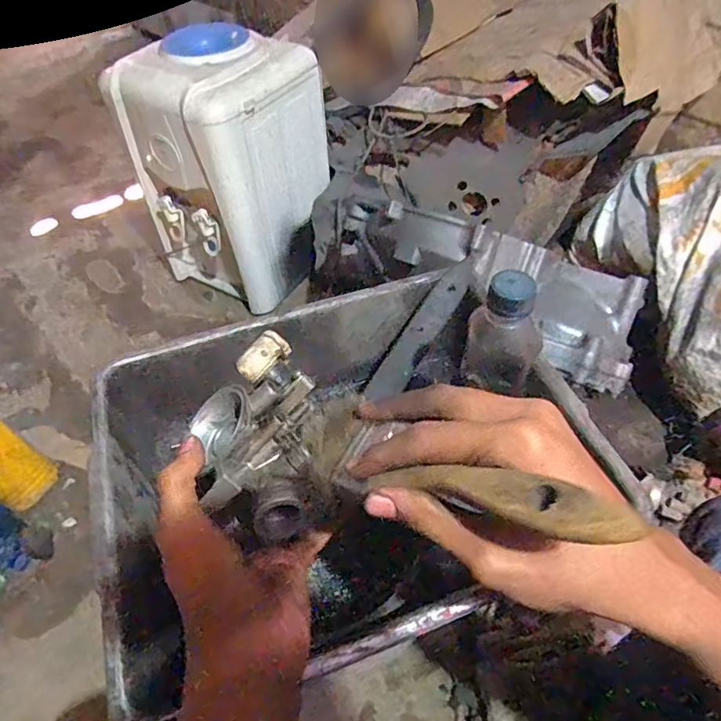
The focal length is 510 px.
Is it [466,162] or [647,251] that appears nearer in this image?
[647,251]

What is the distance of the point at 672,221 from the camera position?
0.907 meters

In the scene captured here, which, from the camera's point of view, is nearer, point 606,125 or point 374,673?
point 374,673

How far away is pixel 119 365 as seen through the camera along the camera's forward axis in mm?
455

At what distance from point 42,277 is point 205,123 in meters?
0.699

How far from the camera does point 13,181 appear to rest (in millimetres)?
1504

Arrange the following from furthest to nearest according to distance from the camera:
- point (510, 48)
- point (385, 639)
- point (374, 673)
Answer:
point (510, 48) > point (374, 673) > point (385, 639)

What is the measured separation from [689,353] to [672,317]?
0.233 feet

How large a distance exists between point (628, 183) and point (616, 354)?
55.8 centimetres

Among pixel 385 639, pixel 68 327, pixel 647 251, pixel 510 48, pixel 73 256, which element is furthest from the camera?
pixel 73 256

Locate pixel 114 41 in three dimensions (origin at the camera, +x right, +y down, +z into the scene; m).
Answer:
(-0.931, -1.207, 1.949)

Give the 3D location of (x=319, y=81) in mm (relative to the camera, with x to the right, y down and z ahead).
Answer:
(-76, -518, 956)

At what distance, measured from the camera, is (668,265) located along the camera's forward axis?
0.880 metres

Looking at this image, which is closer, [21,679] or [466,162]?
[21,679]

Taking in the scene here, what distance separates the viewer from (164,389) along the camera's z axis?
46.8 cm

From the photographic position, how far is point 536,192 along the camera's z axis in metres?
1.132

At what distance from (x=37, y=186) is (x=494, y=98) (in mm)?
1295

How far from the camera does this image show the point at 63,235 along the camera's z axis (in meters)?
1.360

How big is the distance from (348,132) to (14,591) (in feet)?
3.373

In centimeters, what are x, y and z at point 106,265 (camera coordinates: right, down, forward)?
(-63.0, -23.6, 127.5)

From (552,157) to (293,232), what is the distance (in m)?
0.567

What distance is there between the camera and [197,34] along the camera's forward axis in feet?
3.016

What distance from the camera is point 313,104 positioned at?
983 mm
